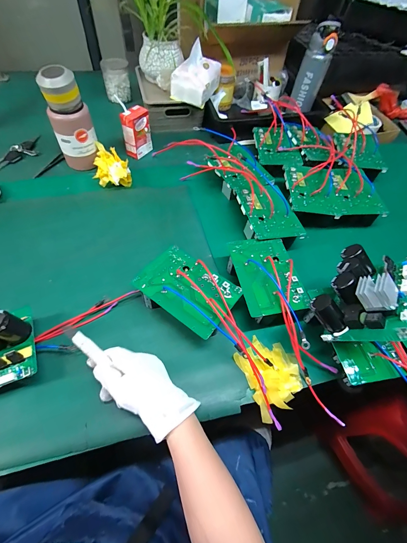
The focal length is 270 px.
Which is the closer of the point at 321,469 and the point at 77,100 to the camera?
the point at 77,100

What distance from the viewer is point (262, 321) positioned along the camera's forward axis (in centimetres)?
47.8

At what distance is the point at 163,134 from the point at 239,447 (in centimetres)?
83.8

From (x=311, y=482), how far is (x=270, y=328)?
79.3cm

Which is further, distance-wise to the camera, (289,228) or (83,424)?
(289,228)

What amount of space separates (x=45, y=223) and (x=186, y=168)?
35.9cm

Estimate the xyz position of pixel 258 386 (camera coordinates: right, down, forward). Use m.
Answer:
(0.084, 0.176, 0.407)

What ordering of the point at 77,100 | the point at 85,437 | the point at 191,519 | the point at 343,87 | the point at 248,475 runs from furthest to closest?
the point at 343,87 > the point at 77,100 > the point at 248,475 > the point at 85,437 > the point at 191,519

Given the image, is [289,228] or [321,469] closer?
[289,228]

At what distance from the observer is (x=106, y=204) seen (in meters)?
0.62

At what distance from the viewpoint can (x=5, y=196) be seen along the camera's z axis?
603 millimetres

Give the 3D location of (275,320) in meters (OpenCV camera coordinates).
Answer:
(0.130, 0.089, 0.482)

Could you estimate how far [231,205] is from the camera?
671 mm

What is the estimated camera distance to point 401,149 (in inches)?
32.34

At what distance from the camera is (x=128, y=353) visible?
14.92 inches

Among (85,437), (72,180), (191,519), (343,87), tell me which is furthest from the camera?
(343,87)

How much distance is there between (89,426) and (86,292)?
0.22 metres

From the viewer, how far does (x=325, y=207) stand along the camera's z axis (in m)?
0.58

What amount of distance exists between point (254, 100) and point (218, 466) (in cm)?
95.9

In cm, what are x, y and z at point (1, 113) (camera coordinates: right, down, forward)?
(-61.0, -47.8, 80.2)

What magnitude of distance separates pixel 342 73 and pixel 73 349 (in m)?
1.10

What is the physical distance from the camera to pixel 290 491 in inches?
35.46

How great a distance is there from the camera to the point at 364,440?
1025 millimetres
